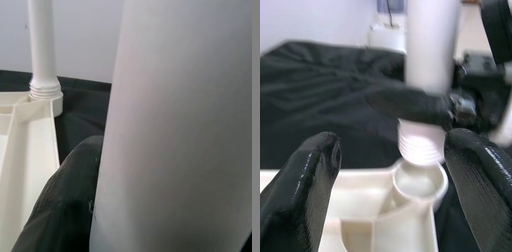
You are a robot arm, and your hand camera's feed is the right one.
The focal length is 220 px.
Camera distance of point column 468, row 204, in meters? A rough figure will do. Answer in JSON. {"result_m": 0.08}
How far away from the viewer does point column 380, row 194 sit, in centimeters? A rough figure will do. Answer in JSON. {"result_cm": 23}
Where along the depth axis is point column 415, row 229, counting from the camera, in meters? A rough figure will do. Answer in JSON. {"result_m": 0.20}
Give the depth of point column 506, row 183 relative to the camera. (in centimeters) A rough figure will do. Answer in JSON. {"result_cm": 6}
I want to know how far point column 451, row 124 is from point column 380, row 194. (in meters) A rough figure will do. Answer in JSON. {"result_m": 0.11}
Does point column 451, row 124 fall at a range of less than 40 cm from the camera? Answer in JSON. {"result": true}
